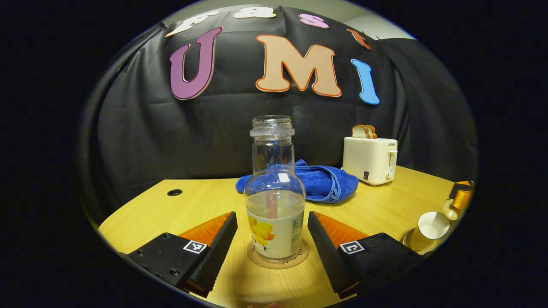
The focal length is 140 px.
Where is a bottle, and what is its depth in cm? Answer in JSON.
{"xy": [275, 193], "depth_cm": 10.2}
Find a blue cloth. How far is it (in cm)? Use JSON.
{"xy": [330, 184], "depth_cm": 27.7}
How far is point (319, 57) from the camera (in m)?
0.373
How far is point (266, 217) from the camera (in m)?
0.101
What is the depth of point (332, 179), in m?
0.275
